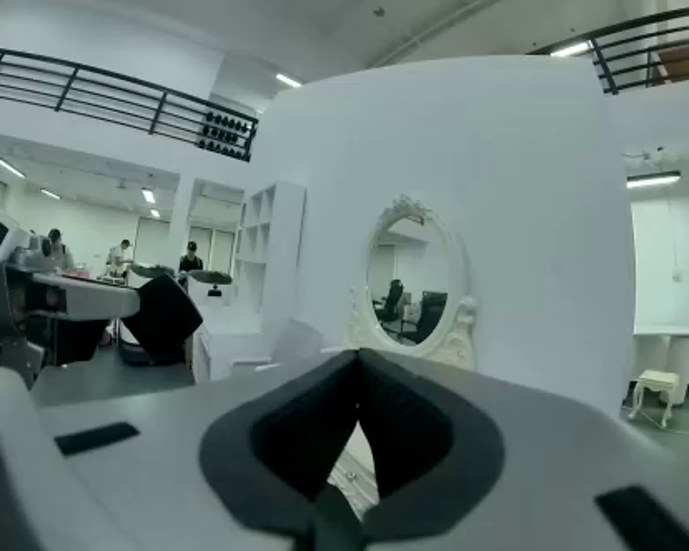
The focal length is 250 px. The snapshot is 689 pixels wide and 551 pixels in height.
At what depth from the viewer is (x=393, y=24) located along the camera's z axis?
314.7 cm

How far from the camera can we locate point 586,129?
0.517 meters

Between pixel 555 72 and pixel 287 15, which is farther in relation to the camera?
pixel 287 15

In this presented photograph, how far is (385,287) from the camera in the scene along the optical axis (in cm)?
122.6

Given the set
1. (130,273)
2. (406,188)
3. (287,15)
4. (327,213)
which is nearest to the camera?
(406,188)

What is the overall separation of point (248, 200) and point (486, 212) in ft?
7.183

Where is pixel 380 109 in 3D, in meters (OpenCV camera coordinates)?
(0.211, -0.999, 1.295)

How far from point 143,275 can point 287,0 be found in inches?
197.77

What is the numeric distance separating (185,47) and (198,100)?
1536mm

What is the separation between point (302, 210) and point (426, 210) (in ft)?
3.917

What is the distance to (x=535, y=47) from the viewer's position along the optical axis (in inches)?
107.00

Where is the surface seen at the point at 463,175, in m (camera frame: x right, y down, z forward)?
(0.482, -0.392, 0.893)

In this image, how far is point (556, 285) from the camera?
0.640 metres

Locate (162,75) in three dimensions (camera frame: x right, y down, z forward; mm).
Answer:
(-3283, -3285, 2986)

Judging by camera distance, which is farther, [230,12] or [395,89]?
[230,12]

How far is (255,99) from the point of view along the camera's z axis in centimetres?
430.7

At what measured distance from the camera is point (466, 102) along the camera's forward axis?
85.7 cm

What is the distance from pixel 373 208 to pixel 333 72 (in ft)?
16.753

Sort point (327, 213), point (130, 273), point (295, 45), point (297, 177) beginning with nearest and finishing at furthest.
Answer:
point (327, 213), point (297, 177), point (130, 273), point (295, 45)

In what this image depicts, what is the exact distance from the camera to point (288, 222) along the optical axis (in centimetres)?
185.6

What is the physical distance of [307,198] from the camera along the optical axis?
1888 millimetres

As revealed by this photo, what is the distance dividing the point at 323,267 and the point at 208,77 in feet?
15.157

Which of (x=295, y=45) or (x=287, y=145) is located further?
(x=295, y=45)
